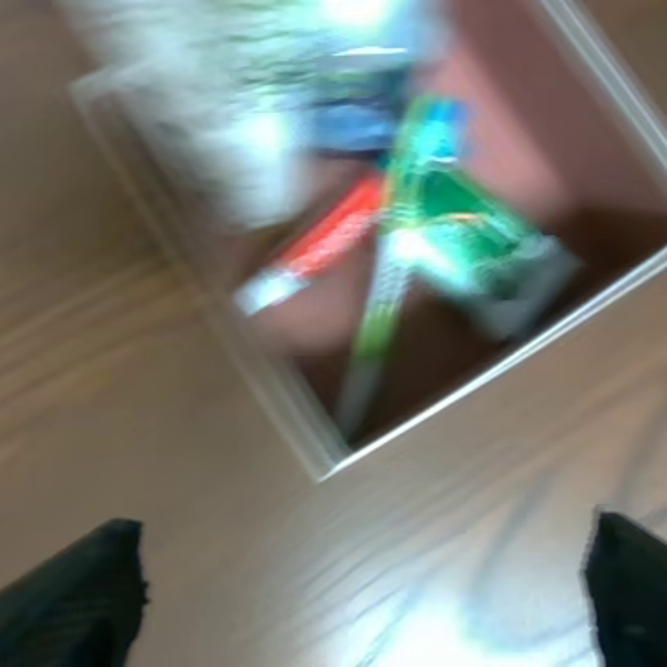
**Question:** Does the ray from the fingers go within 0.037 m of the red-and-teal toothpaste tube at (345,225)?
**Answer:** yes

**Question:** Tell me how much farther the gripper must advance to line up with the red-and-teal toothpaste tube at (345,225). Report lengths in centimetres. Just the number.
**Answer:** 23.6

